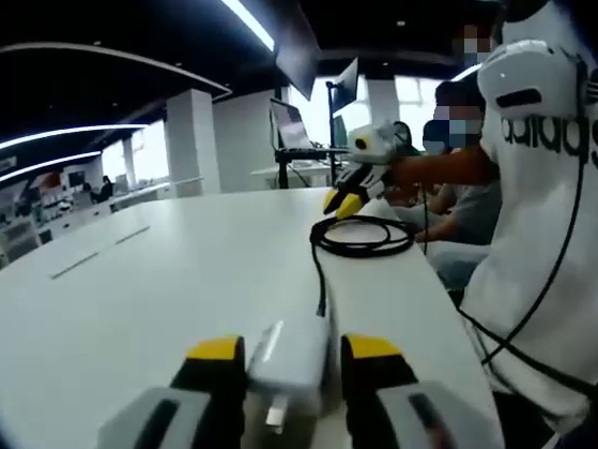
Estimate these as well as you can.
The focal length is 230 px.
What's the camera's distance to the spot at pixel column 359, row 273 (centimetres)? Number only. 22.7
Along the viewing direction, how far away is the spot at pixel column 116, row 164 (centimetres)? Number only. 489.7
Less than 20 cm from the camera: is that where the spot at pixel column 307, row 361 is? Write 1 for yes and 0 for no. 1
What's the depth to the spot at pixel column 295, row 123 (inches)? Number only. 41.4
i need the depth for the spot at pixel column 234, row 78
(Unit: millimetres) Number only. 3998
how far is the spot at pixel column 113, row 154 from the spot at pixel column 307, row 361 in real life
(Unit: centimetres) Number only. 770.4
